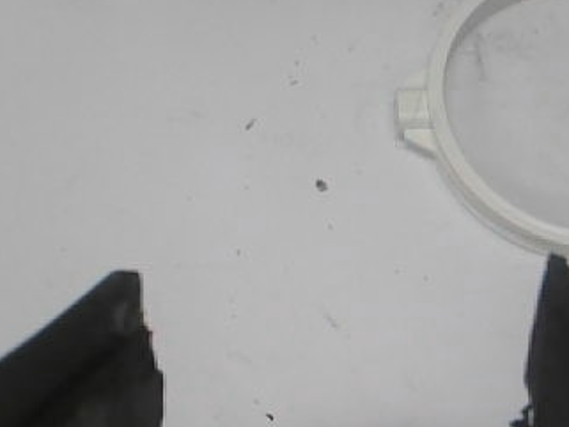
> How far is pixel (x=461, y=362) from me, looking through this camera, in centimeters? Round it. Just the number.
31
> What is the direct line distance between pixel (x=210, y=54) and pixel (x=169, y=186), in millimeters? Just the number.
58
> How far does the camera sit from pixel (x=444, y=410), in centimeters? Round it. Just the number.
31
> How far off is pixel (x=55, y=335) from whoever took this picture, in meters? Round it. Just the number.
0.10
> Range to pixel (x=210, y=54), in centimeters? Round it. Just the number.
35
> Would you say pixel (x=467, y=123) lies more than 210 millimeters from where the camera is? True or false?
True
